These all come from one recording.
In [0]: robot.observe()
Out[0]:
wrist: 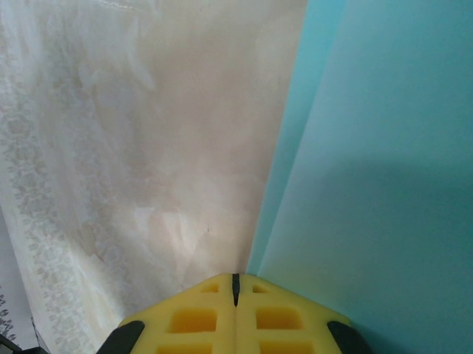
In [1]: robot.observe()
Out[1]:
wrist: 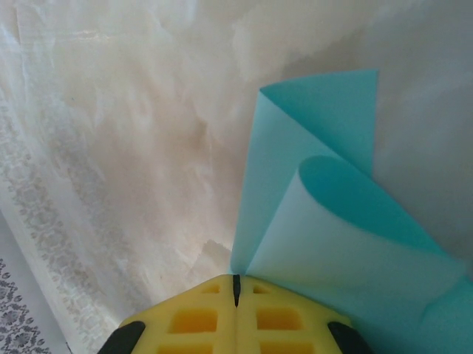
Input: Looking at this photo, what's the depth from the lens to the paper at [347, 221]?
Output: About 2.4 in.
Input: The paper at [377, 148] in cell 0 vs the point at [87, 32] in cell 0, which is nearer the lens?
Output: The paper at [377, 148] in cell 0.
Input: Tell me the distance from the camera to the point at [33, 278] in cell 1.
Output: About 26.1 in.
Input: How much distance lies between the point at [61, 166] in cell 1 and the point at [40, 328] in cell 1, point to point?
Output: About 27.3 in.
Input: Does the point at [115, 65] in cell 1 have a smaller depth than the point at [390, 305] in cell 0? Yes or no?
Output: No.
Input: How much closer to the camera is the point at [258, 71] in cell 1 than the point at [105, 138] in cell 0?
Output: 3.3 in.
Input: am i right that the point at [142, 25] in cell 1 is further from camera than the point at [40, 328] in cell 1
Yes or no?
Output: No.
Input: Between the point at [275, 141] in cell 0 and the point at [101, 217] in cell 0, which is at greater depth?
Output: The point at [101, 217] in cell 0.
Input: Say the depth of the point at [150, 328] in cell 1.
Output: About 2.4 in.
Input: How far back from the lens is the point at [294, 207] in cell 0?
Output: About 2.9 in.
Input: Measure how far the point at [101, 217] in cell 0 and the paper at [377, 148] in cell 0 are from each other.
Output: About 6.5 in.
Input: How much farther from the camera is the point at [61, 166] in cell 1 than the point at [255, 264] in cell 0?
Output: 3.9 in.
